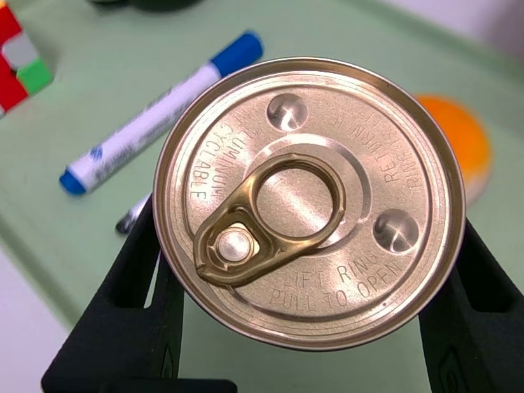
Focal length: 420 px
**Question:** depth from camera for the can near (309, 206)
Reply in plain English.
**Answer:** About 9.4 centimetres.

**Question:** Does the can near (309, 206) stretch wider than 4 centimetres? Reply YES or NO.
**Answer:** YES.

